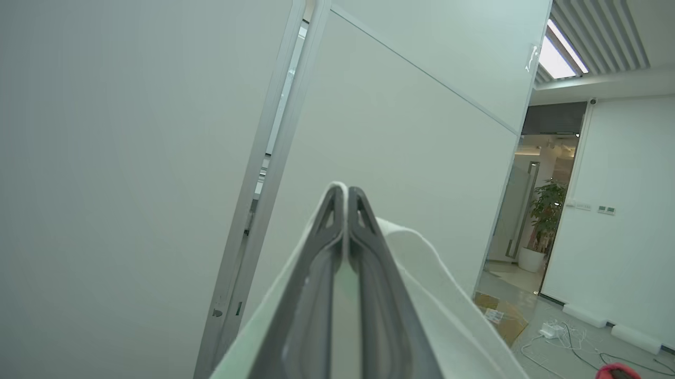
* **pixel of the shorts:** No shorts in this image
* **the potted plant z-depth:** 13 feet
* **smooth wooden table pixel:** Not found
